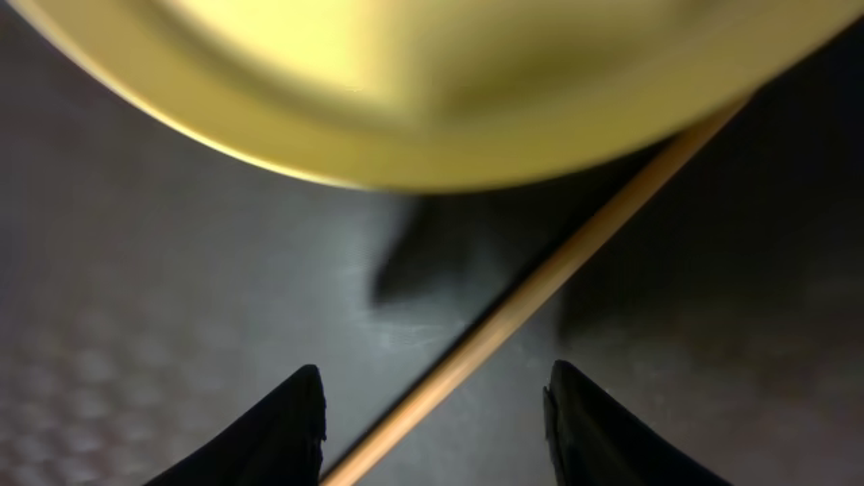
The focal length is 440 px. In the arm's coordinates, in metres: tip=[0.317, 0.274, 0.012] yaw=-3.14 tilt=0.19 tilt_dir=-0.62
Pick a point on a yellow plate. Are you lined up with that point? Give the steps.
Yellow plate: at (407, 95)
Where the gripper would land: (440, 348)
Gap right in the image ≈ -0.008 m
Gap up in the image ≈ 0.063 m
Image right, in the arm's axes = (cos(yaw), sin(yaw)) = (cos(-3.14), sin(-3.14)) = (-1.000, -0.002)
Image up, in the arm's axes = (-sin(yaw), cos(yaw)) = (0.002, -1.000)
Move = gap right * image right + gap up * image up = -0.008 * (-1.000, -0.002) + 0.063 * (0.002, -1.000) = (0.008, -0.063) m
Target = tip + move = (0.317, 0.274) + (0.008, -0.063) = (0.325, 0.211) m
Length of the move = sqrt(0.008^2 + (-0.063)^2) = 0.064 m
Lined up (within 0.02 m)? 0.064 >= 0.02, so no
